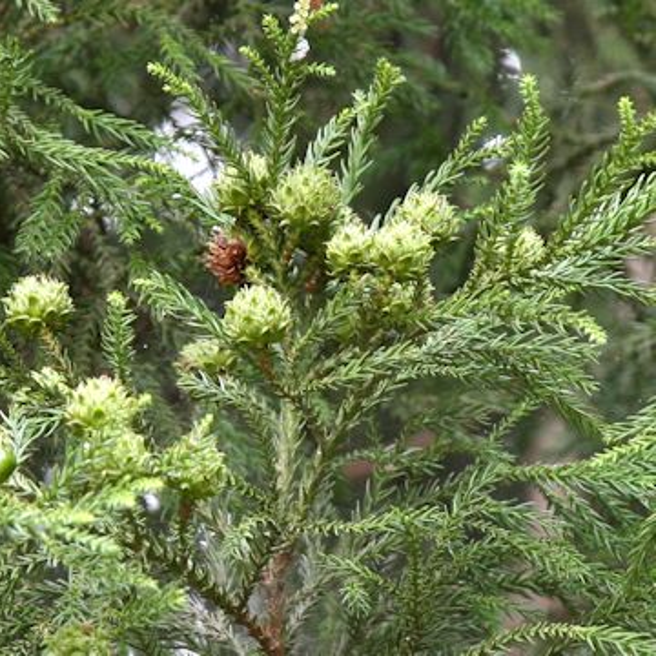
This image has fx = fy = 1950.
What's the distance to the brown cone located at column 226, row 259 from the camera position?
~62.5 cm
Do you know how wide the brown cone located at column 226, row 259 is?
~1.7 cm
